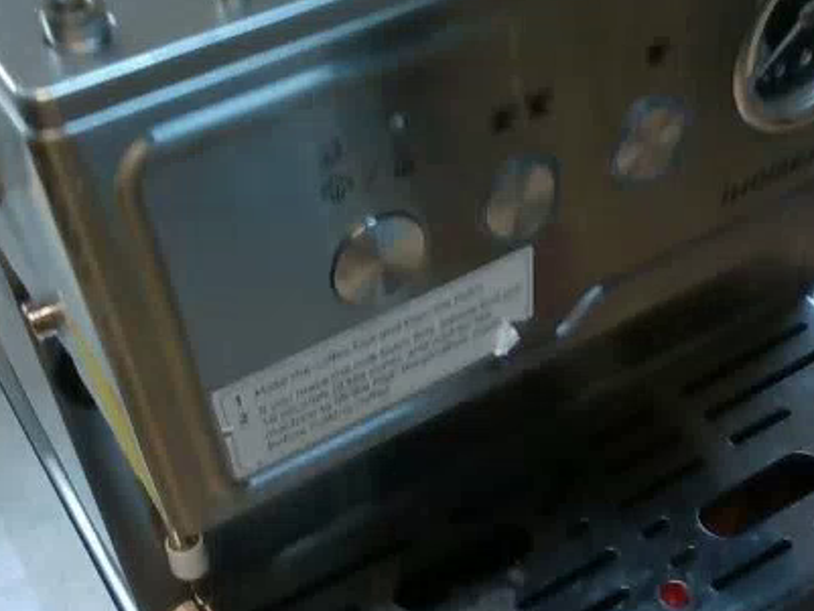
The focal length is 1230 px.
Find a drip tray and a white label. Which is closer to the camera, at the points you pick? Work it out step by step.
Drip tray: pixel (573, 563), depth ≈ 43.0 cm
White label: pixel (281, 411), depth ≈ 22.8 cm
Depths: 22.8 < 43.0
Closer to the camera: white label
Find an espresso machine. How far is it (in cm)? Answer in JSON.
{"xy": [384, 250], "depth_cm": 21.5}
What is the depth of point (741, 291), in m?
0.499
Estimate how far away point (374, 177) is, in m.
0.204
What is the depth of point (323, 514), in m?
0.437
